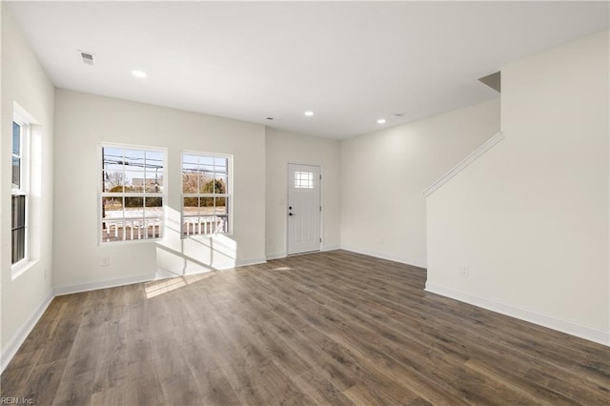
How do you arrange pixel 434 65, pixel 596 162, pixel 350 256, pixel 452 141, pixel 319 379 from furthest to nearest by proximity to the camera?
pixel 350 256, pixel 452 141, pixel 434 65, pixel 596 162, pixel 319 379

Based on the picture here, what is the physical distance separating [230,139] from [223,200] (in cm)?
115

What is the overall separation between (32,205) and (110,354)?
2.01 meters

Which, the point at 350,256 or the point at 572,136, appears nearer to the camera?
the point at 572,136

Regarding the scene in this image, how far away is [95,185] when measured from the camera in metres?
3.87

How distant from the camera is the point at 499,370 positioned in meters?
2.02

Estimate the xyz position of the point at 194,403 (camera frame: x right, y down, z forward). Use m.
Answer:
(-0.69, 1.27, 1.70)

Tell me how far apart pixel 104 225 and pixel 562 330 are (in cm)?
573

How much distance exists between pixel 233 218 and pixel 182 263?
3.80 ft

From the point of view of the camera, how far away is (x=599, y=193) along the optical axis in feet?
8.04

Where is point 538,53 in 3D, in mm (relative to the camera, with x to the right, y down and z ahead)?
(2448, -1560, 2812)

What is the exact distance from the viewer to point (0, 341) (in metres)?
2.05

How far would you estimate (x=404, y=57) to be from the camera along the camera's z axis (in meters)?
2.88

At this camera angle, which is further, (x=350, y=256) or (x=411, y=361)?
(x=350, y=256)

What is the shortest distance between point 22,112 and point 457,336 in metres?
4.65

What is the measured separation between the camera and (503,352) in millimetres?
2268

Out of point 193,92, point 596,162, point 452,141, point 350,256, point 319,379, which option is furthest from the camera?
point 350,256

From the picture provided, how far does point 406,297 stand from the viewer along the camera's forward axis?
351cm

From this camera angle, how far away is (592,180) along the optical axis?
2.49m

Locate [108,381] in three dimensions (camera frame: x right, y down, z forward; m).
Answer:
(-1.40, 1.27, 1.91)

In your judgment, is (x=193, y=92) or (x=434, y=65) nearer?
(x=434, y=65)

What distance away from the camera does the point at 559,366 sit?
207cm

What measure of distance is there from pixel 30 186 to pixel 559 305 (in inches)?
223
